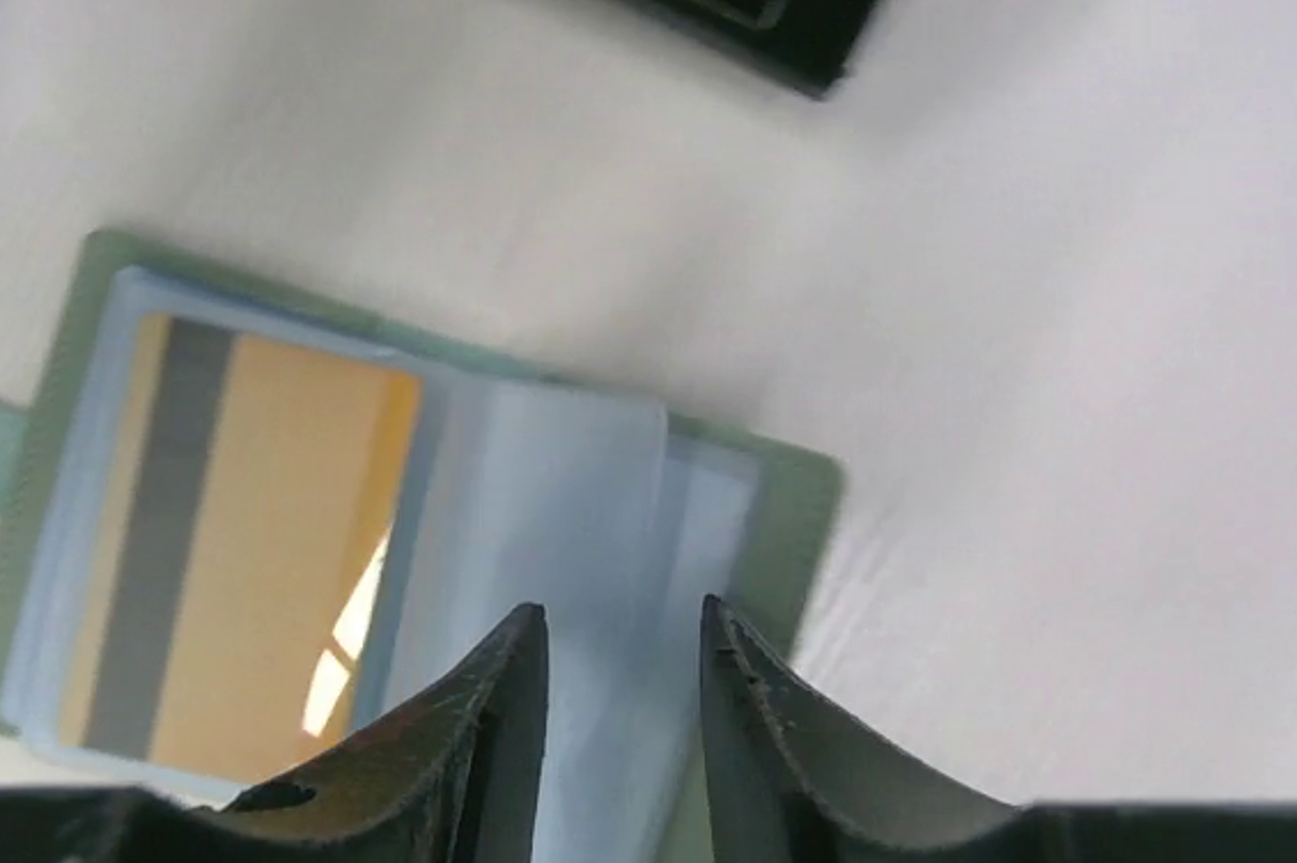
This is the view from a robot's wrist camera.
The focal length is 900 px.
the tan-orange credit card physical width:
5 cm
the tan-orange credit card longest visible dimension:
9 cm
